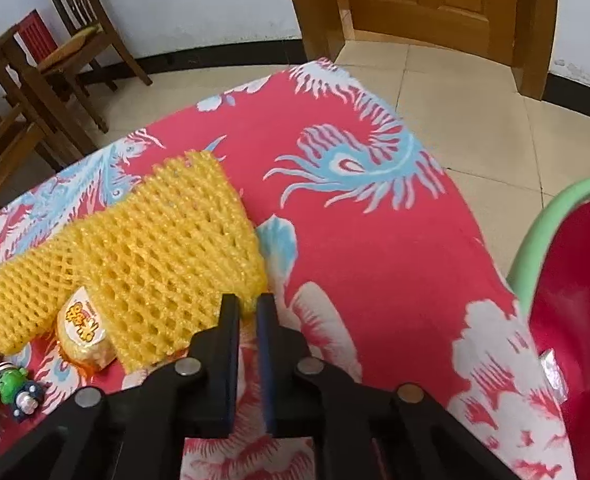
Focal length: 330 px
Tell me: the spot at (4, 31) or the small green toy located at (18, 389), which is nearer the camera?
The small green toy located at (18, 389).
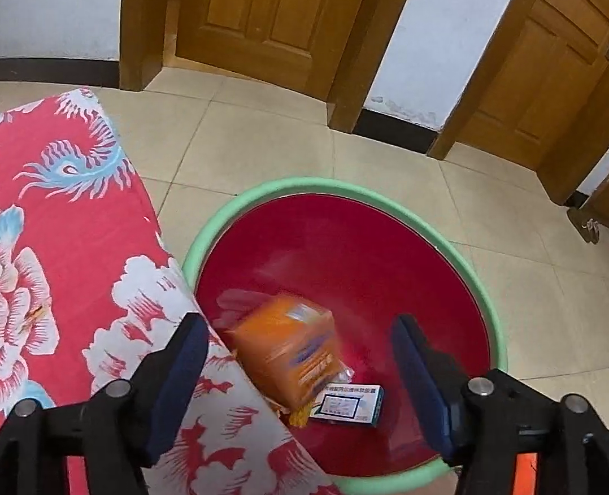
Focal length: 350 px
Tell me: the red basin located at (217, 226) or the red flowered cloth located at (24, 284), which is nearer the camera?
The red flowered cloth.
